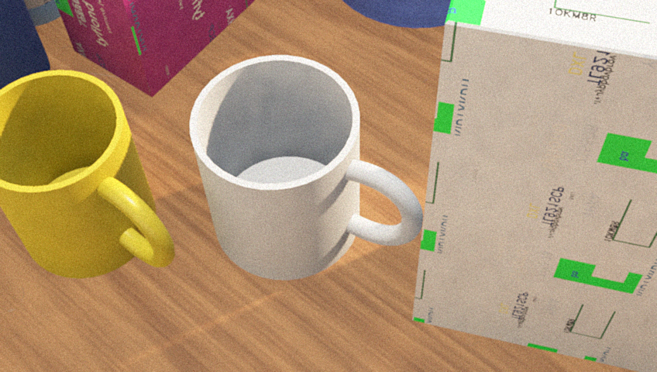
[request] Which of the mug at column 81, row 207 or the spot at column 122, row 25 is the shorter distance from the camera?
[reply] the mug at column 81, row 207
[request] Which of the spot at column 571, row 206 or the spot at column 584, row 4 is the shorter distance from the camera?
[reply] the spot at column 584, row 4
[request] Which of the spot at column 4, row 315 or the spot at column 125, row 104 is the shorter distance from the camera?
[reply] the spot at column 4, row 315
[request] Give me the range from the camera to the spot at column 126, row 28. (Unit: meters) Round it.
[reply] 0.48 m
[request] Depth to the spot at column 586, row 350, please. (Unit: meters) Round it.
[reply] 0.42 m
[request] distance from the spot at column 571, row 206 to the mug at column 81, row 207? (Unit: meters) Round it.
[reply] 0.22 m
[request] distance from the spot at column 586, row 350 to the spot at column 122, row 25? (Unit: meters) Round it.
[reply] 0.29 m
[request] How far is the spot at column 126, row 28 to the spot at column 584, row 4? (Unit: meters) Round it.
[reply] 0.28 m
